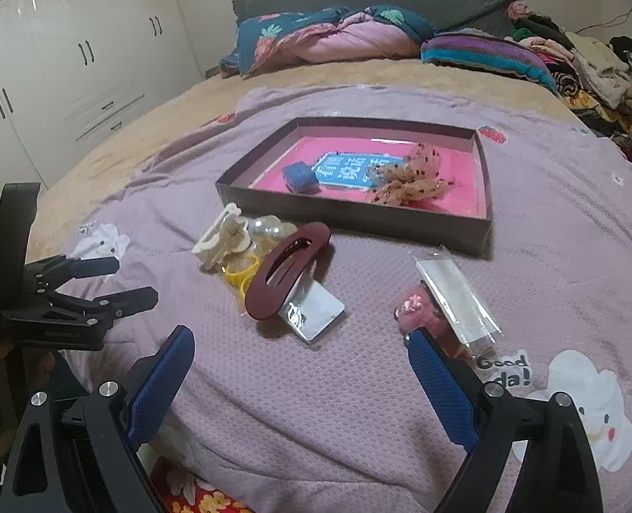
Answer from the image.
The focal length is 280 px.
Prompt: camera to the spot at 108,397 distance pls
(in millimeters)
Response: The camera is 59 millimeters from the spot at 108,397.

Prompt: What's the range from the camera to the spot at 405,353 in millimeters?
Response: 184 millimeters or so.

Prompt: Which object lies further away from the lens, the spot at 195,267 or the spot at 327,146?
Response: The spot at 327,146 lies farther out.

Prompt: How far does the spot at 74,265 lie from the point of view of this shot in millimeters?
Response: 197 millimeters.

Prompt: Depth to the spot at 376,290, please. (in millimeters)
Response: 224 millimeters.

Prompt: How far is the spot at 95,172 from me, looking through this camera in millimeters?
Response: It's roughly 664 millimeters from the lens.

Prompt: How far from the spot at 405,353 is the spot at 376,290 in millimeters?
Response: Roughly 59 millimeters in a straight line.

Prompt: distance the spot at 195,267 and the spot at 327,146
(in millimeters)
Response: Estimated: 278 millimeters.

